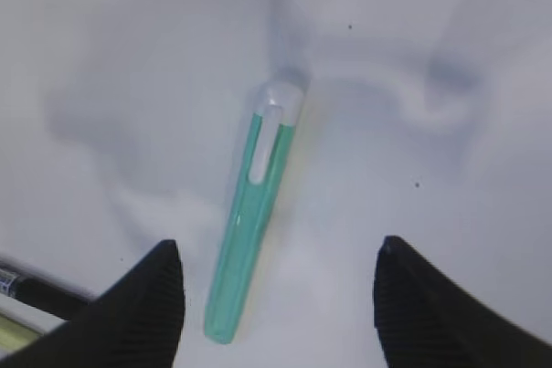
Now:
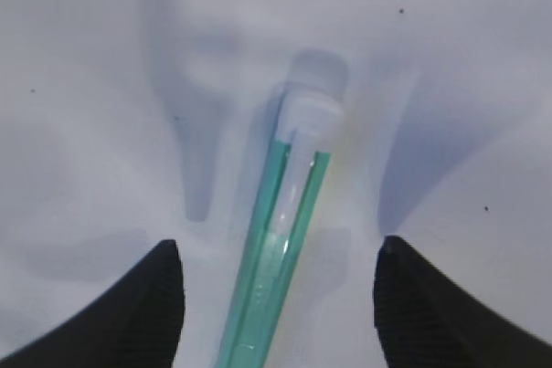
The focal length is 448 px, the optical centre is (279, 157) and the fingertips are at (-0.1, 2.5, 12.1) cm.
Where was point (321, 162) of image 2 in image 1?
[287, 133]
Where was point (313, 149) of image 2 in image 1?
[280, 119]
